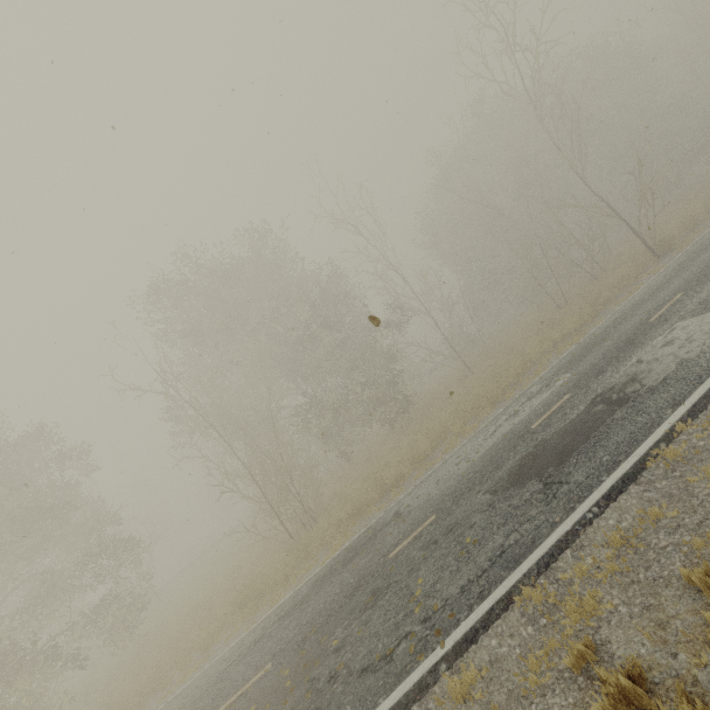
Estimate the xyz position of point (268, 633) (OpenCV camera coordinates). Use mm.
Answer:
(-2364, 7597, 10190)

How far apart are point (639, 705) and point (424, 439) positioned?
13456mm

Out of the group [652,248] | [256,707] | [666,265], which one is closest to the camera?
[256,707]

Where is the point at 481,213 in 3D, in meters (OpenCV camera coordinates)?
(8.24, -9.21, 24.20)

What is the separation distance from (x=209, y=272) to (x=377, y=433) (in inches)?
638

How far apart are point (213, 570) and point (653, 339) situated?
2872 centimetres

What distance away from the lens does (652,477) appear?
19.2 ft

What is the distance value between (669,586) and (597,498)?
193 centimetres

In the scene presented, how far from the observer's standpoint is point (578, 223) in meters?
22.6

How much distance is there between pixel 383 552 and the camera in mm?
9543

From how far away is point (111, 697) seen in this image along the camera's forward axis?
1571 centimetres

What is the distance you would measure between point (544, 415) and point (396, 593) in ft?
19.7

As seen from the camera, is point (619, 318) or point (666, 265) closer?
point (619, 318)

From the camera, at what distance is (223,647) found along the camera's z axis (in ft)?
40.7

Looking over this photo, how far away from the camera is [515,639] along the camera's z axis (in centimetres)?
500

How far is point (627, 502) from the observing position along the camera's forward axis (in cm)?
574

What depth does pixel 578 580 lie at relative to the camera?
16.7 feet

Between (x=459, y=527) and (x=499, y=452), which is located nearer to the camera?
(x=459, y=527)

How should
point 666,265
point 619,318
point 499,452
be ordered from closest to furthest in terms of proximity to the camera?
point 499,452 < point 619,318 < point 666,265

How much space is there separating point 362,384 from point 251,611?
1269 cm

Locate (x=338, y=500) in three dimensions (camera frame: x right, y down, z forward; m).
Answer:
(-0.82, 7.15, 18.36)

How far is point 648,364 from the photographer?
868cm

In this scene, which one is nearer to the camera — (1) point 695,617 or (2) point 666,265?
(1) point 695,617
